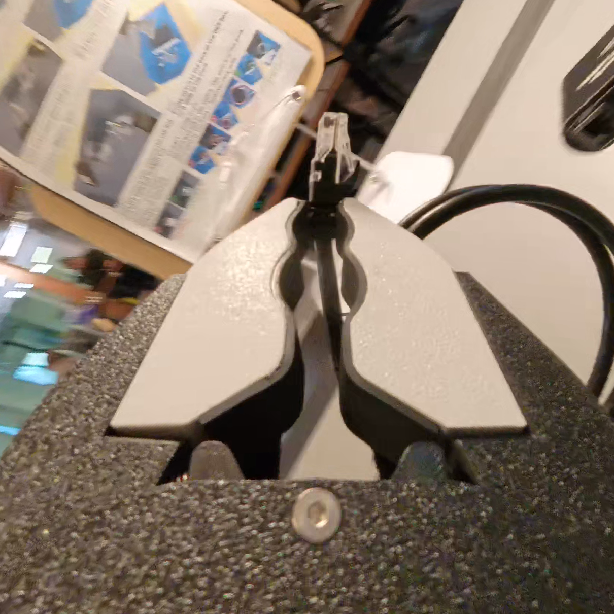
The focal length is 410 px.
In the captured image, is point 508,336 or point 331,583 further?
point 508,336

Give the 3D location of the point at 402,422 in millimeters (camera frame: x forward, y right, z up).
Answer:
(70, 16, -18)

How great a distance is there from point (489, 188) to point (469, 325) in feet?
0.23

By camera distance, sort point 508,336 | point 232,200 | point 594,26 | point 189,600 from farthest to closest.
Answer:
point 232,200
point 594,26
point 508,336
point 189,600

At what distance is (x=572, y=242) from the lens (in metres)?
0.27

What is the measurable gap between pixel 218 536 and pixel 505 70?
18.72 inches

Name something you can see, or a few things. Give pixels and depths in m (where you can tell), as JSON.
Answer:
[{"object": "black switch", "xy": [613, 92], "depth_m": 0.144}, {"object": "black ethernet cord", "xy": [611, 290]}, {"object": "sign board", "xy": [128, 87], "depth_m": 0.421}]

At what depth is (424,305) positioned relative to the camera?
0.282ft

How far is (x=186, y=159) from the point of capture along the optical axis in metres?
0.45

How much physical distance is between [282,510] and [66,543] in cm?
2.5

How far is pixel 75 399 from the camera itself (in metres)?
0.07

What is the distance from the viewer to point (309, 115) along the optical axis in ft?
5.09

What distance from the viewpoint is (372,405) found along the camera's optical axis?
72 millimetres

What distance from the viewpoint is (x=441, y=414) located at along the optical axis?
0.224 feet

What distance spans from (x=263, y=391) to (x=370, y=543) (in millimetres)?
28

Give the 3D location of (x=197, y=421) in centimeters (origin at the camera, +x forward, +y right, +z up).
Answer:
(6.8, -1.7, -1.7)

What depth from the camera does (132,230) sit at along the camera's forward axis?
0.47m
